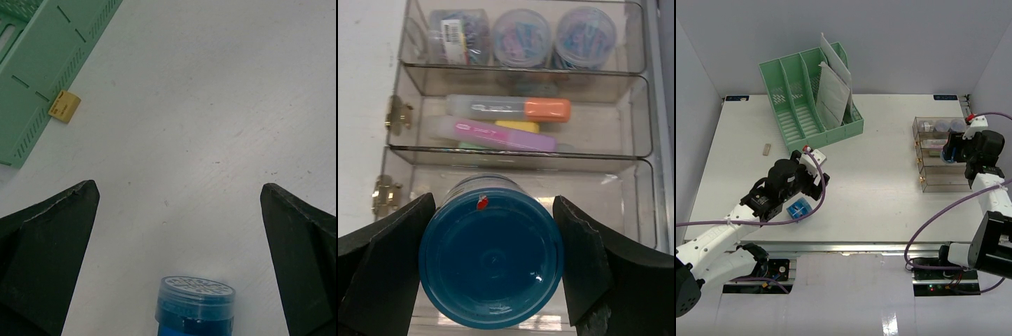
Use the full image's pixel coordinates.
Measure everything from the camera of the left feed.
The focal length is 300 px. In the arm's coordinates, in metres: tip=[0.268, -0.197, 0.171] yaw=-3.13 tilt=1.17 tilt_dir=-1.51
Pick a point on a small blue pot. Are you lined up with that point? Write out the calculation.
Small blue pot: pixel (196, 302)
Spot straight below the gripper: (202, 215)
Offset right in the image ≈ -0.001 m
Offset up in the image ≈ -0.068 m
Image right, in the arm's axes = (cos(yaw), sin(yaw)) = (cos(-3.13), sin(-3.13)) = (-1.000, -0.012)
Image up, in the arm's axes = (-sin(yaw), cos(yaw)) = (0.012, -1.000)
Move = offset right × image right + offset up × image up = -0.001 × (-1.000, -0.012) + (-0.068) × (0.012, -1.000) = (0.000, 0.068) m
Target = tip + move = (0.268, -0.197) + (0.000, 0.068) = (0.268, -0.129) m
Length of the move = √(0.000² + 0.068²) = 0.068 m
Lined up (within 0.02 m)? 0.068 ≥ 0.02, so no
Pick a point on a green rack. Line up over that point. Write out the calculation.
Green rack: pixel (18, 68)
Spot straight below the gripper: (202, 215)
Offset right in the image ≈ -0.163 m
Offset up in the image ≈ 0.129 m
Image right, in the arm's axes = (cos(yaw), sin(yaw)) = (cos(-3.13), sin(-3.13)) = (-1.000, -0.012)
Image up, in the arm's axes = (-sin(yaw), cos(yaw)) = (0.012, -1.000)
Move = offset right × image right + offset up × image up = -0.163 × (-1.000, -0.012) + 0.129 × (0.012, -1.000) = (0.165, -0.127) m
Target = tip + move = (0.268, -0.197) + (0.165, -0.127) = (0.433, -0.324) m
Length of the move = √(0.165² + (-0.127)²) = 0.208 m
Lined up before moving (within 0.02 m)? 0.208 ≥ 0.02, so no
